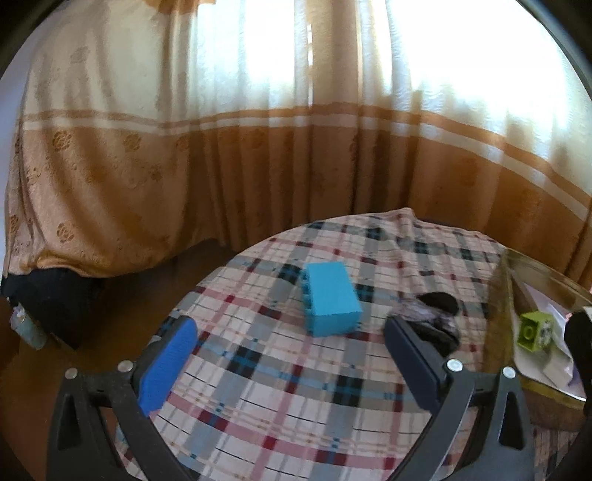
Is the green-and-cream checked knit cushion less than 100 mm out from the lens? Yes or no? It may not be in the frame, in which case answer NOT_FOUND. NOT_FOUND
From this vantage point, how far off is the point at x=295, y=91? 529 mm.
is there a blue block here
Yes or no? Yes.
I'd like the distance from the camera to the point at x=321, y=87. 488 mm.
